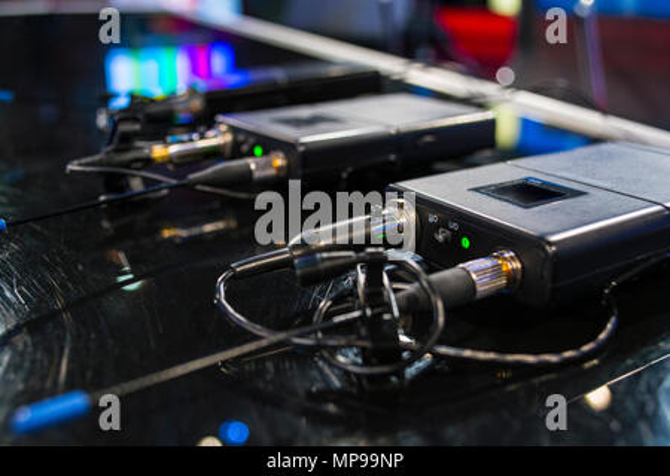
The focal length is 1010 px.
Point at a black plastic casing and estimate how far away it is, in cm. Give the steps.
Position in the image: (364, 133)
Edges: (235, 139), (492, 127)
Size in pixels = √((492 − 235)² + (139 − 127)²) = 257 px
Actual size ≈ 10.5 cm
Distance from the camera = focal length × actual size ÷ size in pixels = 1010 × 10.5 ÷ 257 = 41.3 cm
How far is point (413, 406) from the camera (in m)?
0.253
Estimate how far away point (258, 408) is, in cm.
25.4
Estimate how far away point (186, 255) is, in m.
0.344
